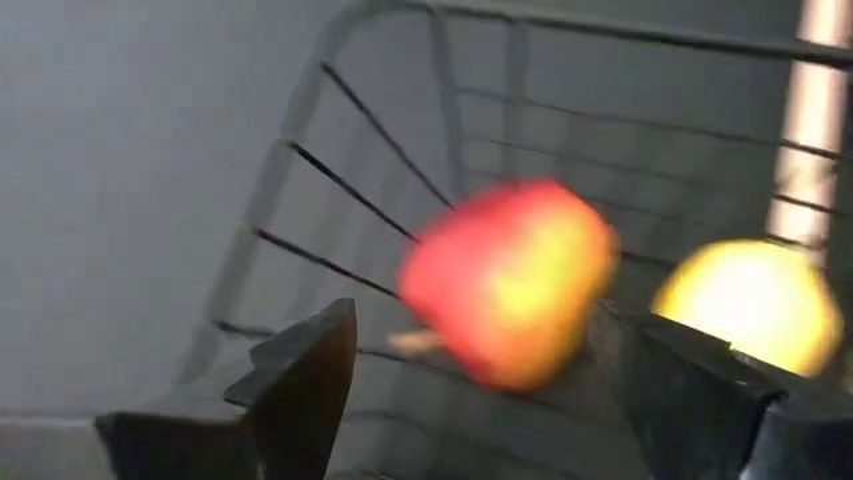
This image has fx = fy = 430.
Right now, the apple at 511,264 is 2 inches from the gripper tips.
